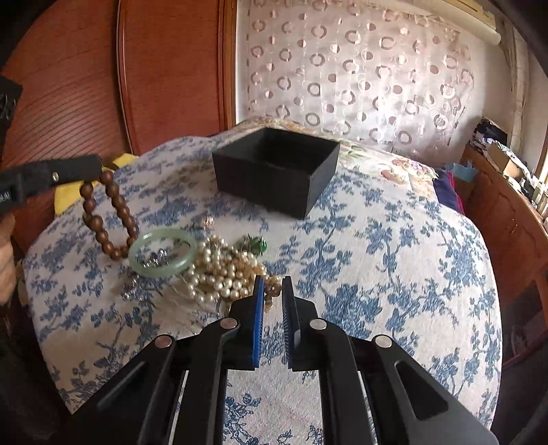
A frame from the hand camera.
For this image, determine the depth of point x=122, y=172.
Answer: ~33.7 cm
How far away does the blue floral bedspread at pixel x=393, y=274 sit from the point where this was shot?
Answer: ~18.3 cm
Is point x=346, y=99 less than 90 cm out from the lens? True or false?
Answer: false
